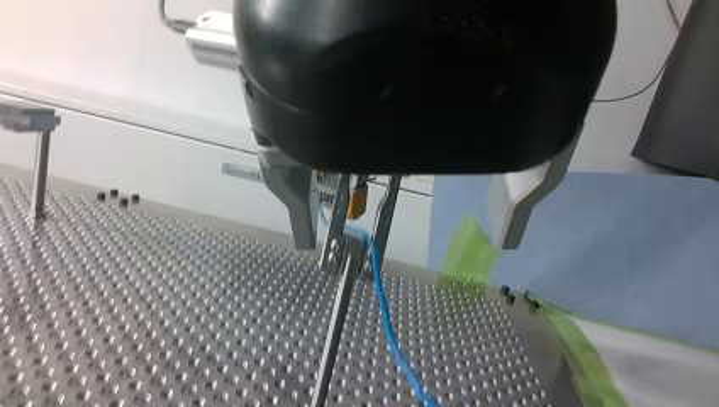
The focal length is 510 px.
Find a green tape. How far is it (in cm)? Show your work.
Position in the image: (470, 256)
Edges: (449, 245), (497, 257)
Size in pixels = √((497 − 449)² + (257 − 245)²) = 49 px
Actual size ≈ 6.8 cm
Depth = focal length × actual size / size in pixels = 510 × 6.8 / 49 = 70.8 cm
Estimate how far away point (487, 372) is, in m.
0.434
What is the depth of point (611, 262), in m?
0.894
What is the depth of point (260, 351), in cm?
38.2
